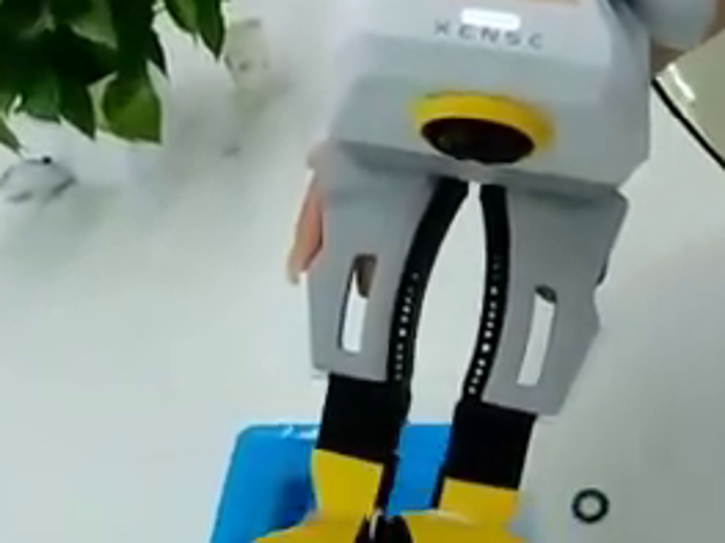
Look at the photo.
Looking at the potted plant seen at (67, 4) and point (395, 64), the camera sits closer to point (395, 64).
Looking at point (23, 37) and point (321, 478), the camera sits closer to point (321, 478).
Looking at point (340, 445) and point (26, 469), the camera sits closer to point (340, 445).
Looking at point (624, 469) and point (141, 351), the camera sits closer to point (624, 469).
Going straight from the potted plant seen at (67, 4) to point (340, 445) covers 45 cm.
